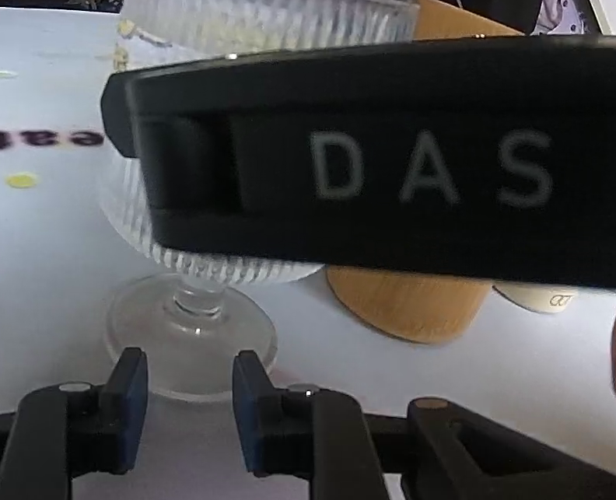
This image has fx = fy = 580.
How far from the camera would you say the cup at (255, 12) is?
9.7 centimeters.

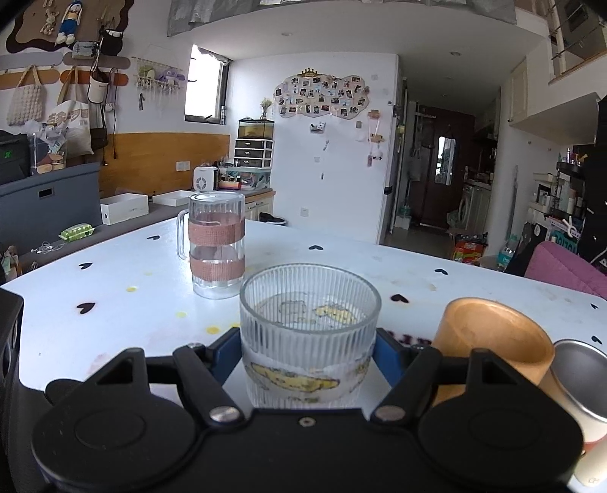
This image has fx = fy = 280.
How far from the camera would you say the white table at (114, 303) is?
29.2 centimeters.

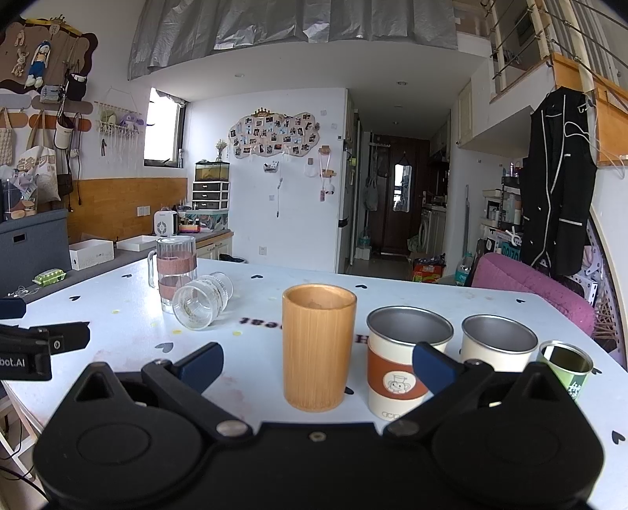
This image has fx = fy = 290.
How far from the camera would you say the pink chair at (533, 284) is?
71.8 centimeters.

